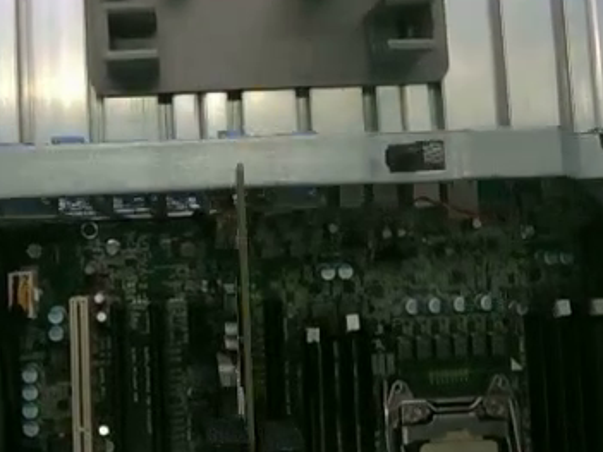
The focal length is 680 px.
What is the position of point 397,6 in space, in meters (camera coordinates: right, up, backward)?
(0.051, 0.118, -0.368)

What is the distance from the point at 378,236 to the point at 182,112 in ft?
0.423

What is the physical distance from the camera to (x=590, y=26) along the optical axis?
0.429 metres

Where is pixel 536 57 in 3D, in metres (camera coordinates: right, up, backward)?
(0.139, 0.101, -0.422)

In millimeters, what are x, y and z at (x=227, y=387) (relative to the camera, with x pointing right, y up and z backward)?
(-39, -84, -358)

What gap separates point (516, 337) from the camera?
39.5 cm

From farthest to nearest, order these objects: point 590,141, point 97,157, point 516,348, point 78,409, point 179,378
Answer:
point 516,348
point 179,378
point 78,409
point 590,141
point 97,157

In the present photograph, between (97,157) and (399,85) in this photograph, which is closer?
(97,157)

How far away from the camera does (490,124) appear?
41.6 cm

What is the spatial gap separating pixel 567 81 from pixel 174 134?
0.777ft

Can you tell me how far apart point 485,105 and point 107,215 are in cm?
23.4

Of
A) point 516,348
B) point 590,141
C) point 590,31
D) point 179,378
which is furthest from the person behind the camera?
point 590,31

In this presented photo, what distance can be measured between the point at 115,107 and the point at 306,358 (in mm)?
174

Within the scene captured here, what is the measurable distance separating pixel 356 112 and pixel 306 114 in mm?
29

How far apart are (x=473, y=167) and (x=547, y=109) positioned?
21.5cm

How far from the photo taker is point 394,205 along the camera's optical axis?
37.6 cm

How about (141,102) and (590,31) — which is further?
(590,31)

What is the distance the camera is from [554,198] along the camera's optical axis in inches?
15.86

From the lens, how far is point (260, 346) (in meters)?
0.363

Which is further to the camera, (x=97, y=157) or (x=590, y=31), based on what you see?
(x=590, y=31)

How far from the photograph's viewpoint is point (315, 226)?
0.374 metres

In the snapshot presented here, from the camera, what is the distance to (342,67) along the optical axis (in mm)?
395

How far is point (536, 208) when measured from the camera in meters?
0.400
